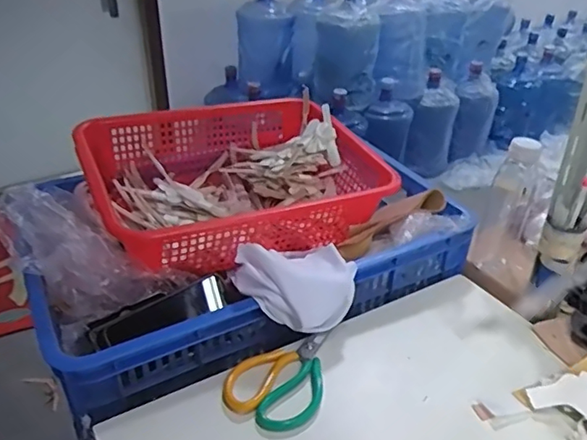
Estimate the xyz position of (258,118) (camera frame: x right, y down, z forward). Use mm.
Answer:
(-62, -178, 967)

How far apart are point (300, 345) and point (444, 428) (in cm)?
18.3

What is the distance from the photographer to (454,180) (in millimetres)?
2534

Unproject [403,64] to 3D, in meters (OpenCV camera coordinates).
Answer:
(0.444, -0.630, 2.237)

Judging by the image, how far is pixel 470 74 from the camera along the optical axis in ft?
7.981

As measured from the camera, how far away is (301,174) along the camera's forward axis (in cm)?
86.2

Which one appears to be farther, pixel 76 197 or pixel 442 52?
pixel 442 52

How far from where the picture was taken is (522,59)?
103.85 inches

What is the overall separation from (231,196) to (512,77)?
2.116 meters

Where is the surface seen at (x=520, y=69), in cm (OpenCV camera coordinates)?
(107.9, -71.7, 262.9)

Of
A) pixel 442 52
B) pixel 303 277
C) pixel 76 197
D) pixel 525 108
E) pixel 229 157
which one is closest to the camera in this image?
pixel 303 277

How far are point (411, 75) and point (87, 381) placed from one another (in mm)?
1985

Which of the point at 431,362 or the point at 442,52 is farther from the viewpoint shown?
the point at 442,52

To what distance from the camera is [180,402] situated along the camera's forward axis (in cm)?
59.1

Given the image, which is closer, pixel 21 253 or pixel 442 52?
pixel 21 253

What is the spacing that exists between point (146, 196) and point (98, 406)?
1.027 feet

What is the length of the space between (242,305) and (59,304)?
23.7 cm

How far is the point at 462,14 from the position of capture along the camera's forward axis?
7.524ft

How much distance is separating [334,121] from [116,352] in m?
0.539

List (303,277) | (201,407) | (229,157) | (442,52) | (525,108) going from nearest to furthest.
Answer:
1. (201,407)
2. (303,277)
3. (229,157)
4. (442,52)
5. (525,108)

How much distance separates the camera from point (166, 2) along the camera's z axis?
2022 millimetres

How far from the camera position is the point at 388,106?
230.0 centimetres

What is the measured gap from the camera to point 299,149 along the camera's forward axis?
88.9cm
